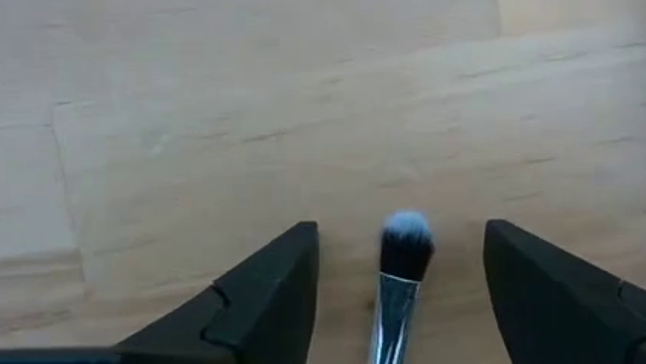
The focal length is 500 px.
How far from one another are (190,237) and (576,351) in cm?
8.0

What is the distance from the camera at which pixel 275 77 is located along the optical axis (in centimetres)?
11.0

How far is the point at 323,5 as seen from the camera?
0.108 metres

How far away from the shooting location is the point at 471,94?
110 mm

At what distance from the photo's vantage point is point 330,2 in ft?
0.355

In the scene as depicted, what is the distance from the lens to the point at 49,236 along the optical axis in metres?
0.114

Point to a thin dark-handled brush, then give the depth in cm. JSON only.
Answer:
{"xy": [396, 303], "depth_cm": 11.4}

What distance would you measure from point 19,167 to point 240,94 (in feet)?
0.163

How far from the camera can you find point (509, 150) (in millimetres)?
112

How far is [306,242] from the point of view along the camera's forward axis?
94 millimetres

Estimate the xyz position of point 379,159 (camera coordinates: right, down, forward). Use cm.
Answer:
(1.3, -0.5, 11.2)

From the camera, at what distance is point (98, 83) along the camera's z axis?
0.361 ft

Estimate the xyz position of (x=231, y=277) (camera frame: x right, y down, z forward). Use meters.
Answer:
(-0.014, 0.015, 0.079)

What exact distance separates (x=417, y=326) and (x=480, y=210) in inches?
1.21

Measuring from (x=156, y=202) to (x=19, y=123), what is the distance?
33mm
